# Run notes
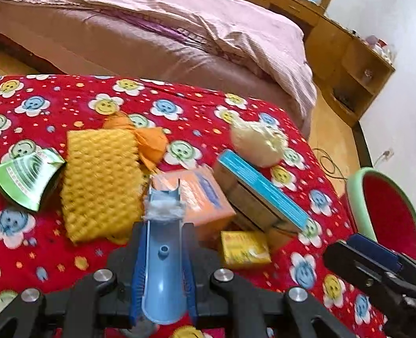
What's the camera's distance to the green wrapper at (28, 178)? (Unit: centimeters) 15
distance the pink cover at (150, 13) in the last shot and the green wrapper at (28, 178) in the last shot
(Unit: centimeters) 83
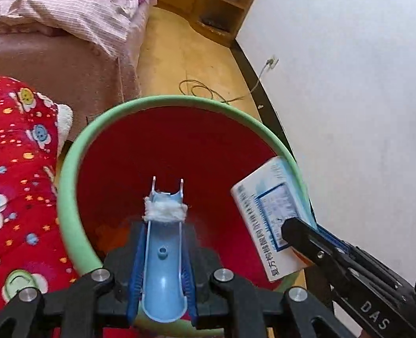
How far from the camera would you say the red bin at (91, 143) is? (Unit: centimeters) 19
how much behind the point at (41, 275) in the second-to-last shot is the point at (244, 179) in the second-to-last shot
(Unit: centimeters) 6
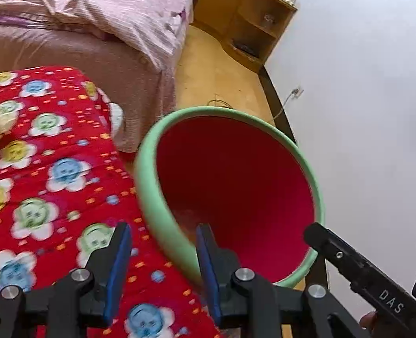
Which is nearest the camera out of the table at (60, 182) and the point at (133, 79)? table at (60, 182)
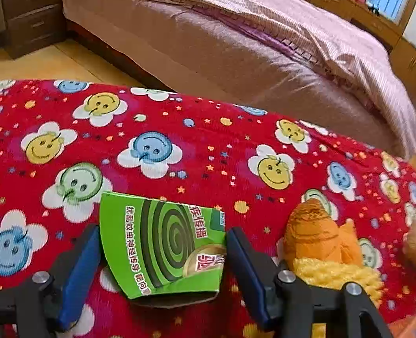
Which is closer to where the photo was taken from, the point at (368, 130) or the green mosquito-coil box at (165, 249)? green mosquito-coil box at (165, 249)
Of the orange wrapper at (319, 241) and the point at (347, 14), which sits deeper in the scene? point at (347, 14)
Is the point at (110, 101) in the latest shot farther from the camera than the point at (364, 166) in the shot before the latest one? no
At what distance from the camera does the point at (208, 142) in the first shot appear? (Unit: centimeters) 27
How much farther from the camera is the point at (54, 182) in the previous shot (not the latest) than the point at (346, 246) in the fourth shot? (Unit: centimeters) 5
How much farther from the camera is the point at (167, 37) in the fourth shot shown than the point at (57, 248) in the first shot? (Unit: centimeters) 67
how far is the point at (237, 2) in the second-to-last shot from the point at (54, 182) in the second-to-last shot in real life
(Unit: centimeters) 280
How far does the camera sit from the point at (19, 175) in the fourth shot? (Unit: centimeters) 12
